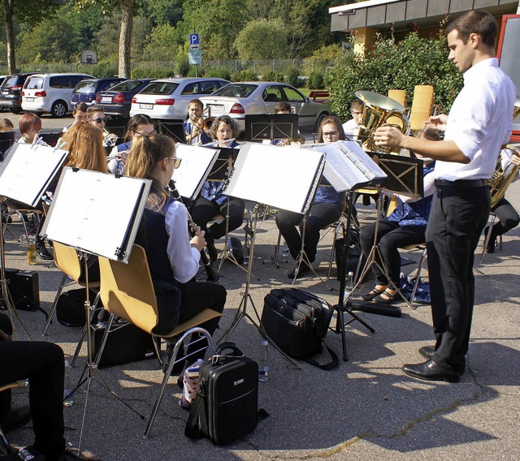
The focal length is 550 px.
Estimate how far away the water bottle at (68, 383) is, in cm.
324.0
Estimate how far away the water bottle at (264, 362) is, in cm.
367.4
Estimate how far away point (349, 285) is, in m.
5.19
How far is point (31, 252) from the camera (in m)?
5.52
